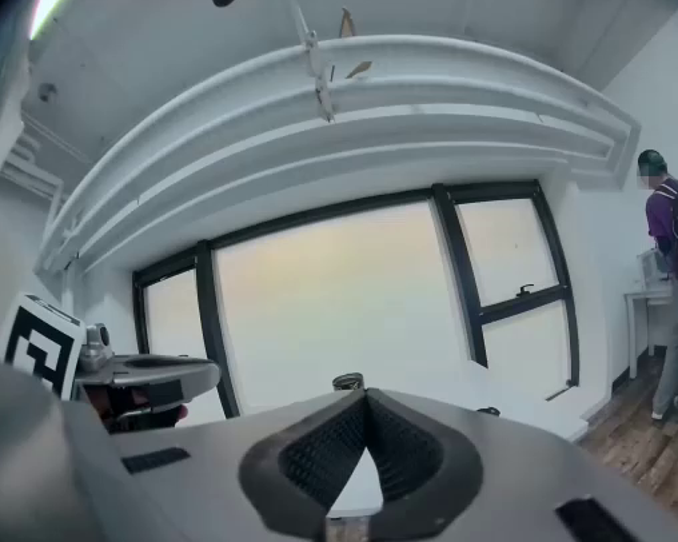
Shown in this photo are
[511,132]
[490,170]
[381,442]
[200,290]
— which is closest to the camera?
[381,442]

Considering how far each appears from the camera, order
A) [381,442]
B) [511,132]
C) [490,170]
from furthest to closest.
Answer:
[490,170] → [511,132] → [381,442]

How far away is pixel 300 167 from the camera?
1084mm

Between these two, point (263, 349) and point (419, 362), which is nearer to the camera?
point (419, 362)

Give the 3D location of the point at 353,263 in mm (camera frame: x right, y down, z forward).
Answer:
(89, -48, 1292)

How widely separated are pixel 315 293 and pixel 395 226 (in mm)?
687

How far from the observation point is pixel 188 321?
1384 mm

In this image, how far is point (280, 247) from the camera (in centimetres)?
139.2

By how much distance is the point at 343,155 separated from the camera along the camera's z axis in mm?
1055

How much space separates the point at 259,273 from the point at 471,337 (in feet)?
4.785

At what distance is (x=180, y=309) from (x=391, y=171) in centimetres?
181.3

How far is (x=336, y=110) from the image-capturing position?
83.7 centimetres

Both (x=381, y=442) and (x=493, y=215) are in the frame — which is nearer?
(x=381, y=442)

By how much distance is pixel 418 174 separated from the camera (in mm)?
1104

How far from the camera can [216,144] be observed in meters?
0.891

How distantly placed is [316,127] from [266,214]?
62.8 cm

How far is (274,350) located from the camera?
1258 mm

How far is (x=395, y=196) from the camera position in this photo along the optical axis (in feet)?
4.244

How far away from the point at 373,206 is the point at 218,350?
4.749ft

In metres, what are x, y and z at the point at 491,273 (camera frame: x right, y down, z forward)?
(1.017, -0.006, 1.124)

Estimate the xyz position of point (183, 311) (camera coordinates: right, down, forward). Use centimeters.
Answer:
(-124.8, 29.4, 140.5)

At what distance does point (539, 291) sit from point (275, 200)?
1899mm

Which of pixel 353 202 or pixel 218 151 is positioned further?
pixel 353 202
